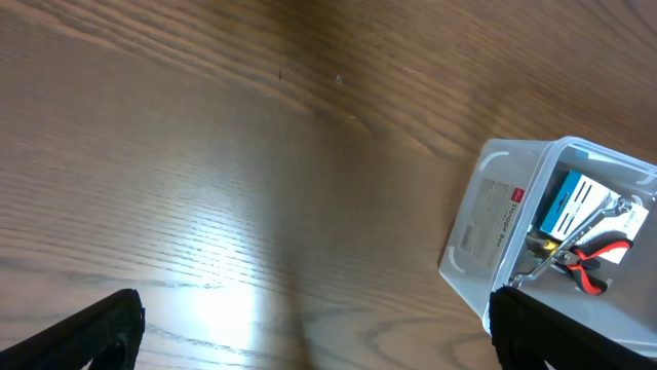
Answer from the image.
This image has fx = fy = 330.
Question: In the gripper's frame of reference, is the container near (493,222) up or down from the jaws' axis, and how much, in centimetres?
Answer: 9.5 cm down

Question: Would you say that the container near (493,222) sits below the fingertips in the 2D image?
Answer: no

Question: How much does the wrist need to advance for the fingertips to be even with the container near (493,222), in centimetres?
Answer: 19.4 cm

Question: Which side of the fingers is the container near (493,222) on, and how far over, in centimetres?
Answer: 15.2 cm to the right

